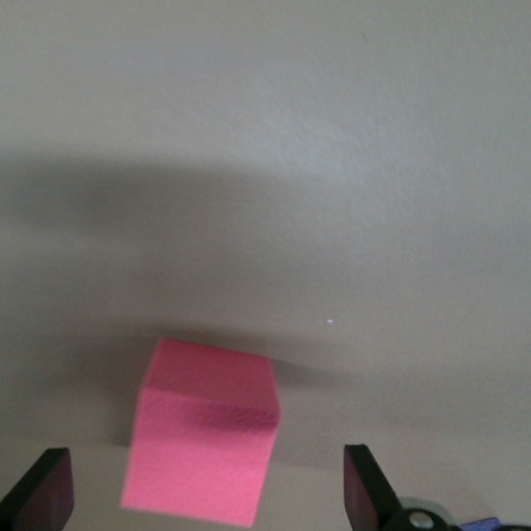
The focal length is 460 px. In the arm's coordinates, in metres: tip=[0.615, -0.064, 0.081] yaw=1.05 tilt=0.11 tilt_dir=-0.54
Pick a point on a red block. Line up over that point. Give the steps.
Red block: at (204, 432)
Going straight down, the gripper lands at: (212, 409)
Gap right in the image ≈ -0.004 m
Gap up in the image ≈ -0.011 m
Image right, in the arm's axes = (cos(yaw), sin(yaw)) = (cos(1.05), sin(1.05)) = (0.498, 0.867)
Image up, in the arm's axes = (-sin(yaw), cos(yaw)) = (-0.867, 0.498)
Move = gap right × image right + gap up × image up = -0.004 × (0.498, 0.867) + (-0.011) × (-0.867, 0.498) = (0.008, -0.009) m
Goal = tip + move = (0.615, -0.064) + (0.008, -0.009) = (0.623, -0.073) m
Length of the move = √(0.008² + (-0.009)²) = 0.012 m
Lined up before the move (within 0.02 m)? 0.012 < 0.02, so yes
